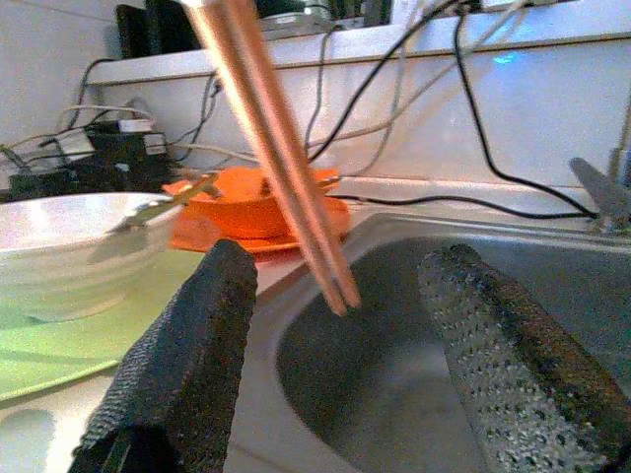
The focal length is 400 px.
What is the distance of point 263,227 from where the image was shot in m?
0.41

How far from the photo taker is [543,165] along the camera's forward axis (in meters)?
0.47

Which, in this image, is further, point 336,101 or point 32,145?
point 32,145

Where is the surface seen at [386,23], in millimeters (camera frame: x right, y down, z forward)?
(104, -293, 552)

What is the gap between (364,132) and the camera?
512 mm

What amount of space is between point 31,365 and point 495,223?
0.45 metres

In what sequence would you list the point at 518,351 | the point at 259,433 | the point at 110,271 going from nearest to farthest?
the point at 518,351 < the point at 259,433 < the point at 110,271

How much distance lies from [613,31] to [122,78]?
2.497 ft

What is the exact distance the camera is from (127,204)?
1.084 ft

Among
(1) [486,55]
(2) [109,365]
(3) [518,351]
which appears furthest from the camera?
(1) [486,55]

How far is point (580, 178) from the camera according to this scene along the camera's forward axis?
1.282 ft

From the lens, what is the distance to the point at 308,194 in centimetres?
12.1

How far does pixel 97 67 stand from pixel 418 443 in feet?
2.75

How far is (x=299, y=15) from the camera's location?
1.654 feet

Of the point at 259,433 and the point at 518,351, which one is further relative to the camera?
the point at 259,433

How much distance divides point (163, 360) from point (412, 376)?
435 millimetres

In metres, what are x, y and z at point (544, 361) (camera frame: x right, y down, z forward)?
(0.037, 0.021, 0.062)

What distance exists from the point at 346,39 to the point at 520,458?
544mm

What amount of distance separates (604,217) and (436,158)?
0.20 metres

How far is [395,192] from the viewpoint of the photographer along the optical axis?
0.56 meters

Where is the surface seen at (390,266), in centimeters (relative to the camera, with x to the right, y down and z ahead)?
(8.4, 3.8, 42.7)

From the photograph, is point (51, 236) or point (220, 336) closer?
point (220, 336)

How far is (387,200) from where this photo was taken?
0.56 metres
